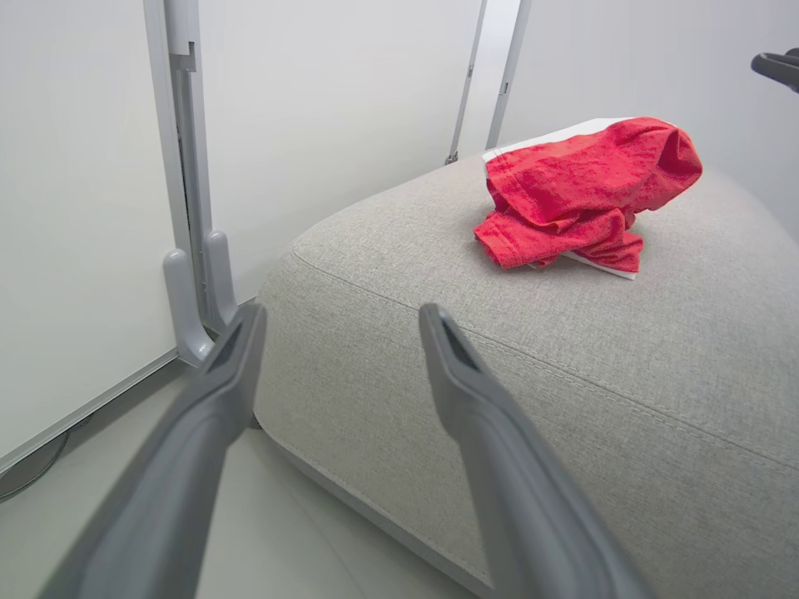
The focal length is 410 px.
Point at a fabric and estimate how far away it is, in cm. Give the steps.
Position in the image: (573, 185)
Endpoints: (488, 189), (675, 196)
Span in pixels = √((675 - 488)² + (196 - 189)²) = 187 px
Real span ≈ 15.7 cm
Depth = focal length × real span / span in pixels = 410 × 15.7 / 187 = 34.4 cm
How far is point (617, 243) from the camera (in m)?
0.32
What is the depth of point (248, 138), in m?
0.63
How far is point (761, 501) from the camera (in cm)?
21.5
